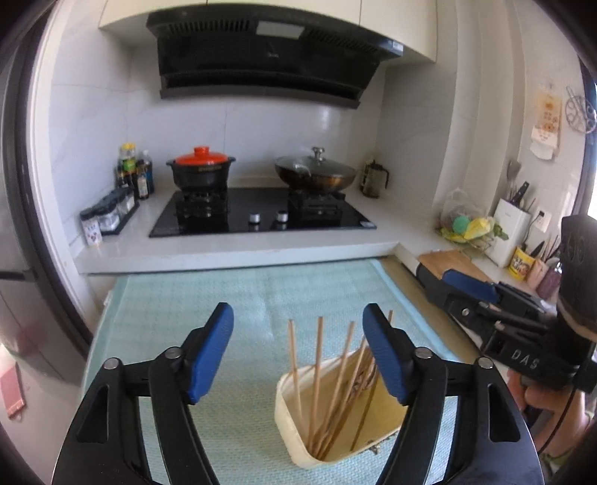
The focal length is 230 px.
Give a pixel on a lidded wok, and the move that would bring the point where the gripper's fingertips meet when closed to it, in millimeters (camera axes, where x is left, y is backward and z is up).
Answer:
(315, 175), offset (-62, -583, 263)

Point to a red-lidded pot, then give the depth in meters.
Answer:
(202, 172), 0.665 meters

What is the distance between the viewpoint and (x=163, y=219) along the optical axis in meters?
0.670

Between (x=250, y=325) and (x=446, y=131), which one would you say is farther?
(x=446, y=131)

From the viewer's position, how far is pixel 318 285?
58.3cm

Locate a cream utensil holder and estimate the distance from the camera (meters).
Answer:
(287, 418), 0.200 meters

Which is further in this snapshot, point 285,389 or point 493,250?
point 493,250

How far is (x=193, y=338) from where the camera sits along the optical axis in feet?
0.269

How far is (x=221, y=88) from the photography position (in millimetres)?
731

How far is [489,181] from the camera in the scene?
657 mm

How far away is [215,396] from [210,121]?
3.316 feet

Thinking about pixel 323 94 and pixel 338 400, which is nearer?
pixel 338 400

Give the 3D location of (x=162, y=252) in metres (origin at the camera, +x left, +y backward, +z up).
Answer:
(0.349, -0.530, -0.014)

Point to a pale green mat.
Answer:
[231,299]

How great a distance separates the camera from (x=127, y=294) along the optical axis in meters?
0.454

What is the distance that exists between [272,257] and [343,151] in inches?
30.69

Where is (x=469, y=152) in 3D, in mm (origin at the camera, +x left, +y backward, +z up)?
(-736, -713, 401)

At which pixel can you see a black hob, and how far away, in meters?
(261, 216), 0.759 meters

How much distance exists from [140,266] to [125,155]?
56.8cm

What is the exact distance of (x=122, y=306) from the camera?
1.370ft

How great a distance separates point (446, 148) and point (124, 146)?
1298mm

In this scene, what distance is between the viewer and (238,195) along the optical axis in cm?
91.2
